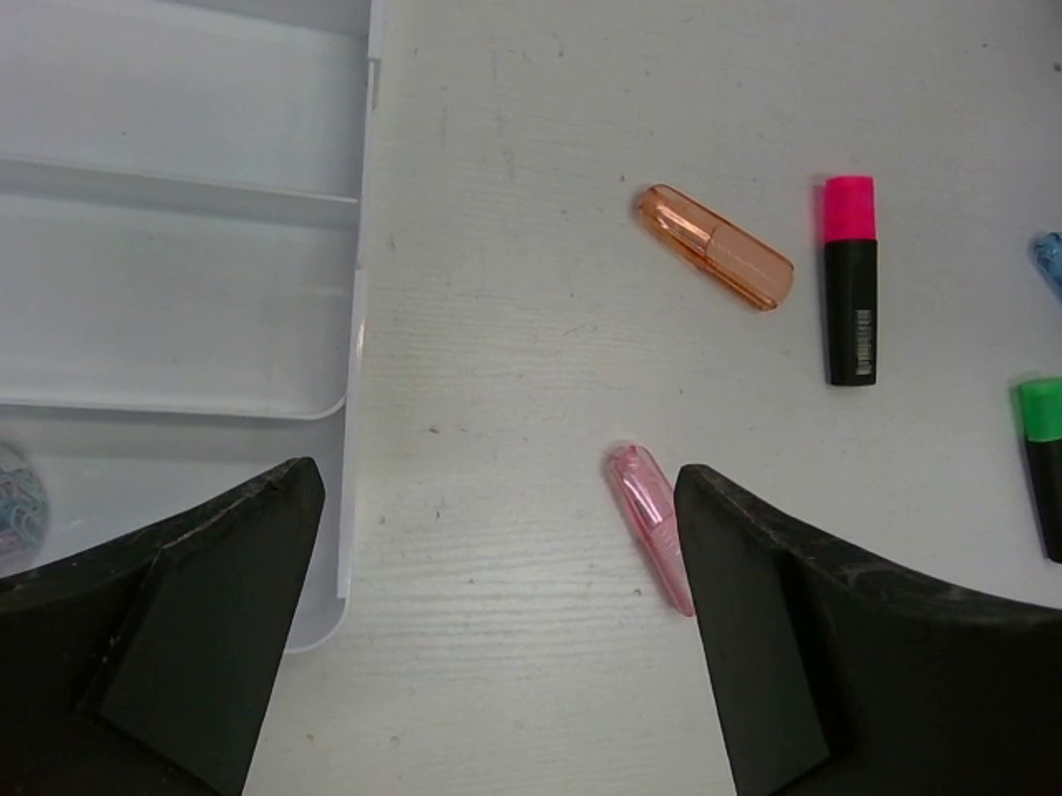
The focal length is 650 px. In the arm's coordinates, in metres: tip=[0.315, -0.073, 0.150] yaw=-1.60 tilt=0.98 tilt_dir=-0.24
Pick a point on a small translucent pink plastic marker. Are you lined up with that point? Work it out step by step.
Small translucent pink plastic marker: at (643, 490)
Spot straight below the gripper: (414, 463)
Offset right in the image: about 0.100 m
Offset up in the image: about -0.011 m
Image right, in the arm's axes = (cos(yaw), sin(yaw)) = (cos(-1.60), sin(-1.60)) = (-0.029, -1.000)
Image up, in the arm's axes = (-sin(yaw), cos(yaw)) = (1.000, -0.029)
Move = offset right * image right + offset up * image up = 0.100 * (-0.029, -1.000) + (-0.011) * (1.000, -0.029) = (-0.014, -0.100) m
Goal = tip + move = (0.315, -0.073) + (-0.014, -0.100) = (0.301, -0.173) m
Length of the move = sqrt((-0.014)^2 + (-0.100)^2) = 0.101 m
Lined up (within 0.02 m)? 0.101 >= 0.02, so no
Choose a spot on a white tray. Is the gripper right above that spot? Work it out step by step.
White tray: at (183, 136)
Spot straight below the gripper: (414, 463)
Offset right in the image: about -0.093 m
Offset up in the image: about 0.126 m
Image right, in the arm's axes = (cos(yaw), sin(yaw)) = (cos(-1.60), sin(-1.60)) = (-0.029, -1.000)
Image up, in the arm's axes = (-sin(yaw), cos(yaw)) = (1.000, -0.029)
Move = offset right * image right + offset up * image up = -0.093 * (-0.029, -1.000) + 0.126 * (1.000, -0.029) = (0.129, 0.089) m
Goal = tip + move = (0.315, -0.073) + (0.129, 0.089) = (0.444, 0.016) m
Length of the move = sqrt(0.129^2 + 0.089^2) = 0.157 m
Lined up (within 0.02 m)? 0.157 >= 0.02, so no
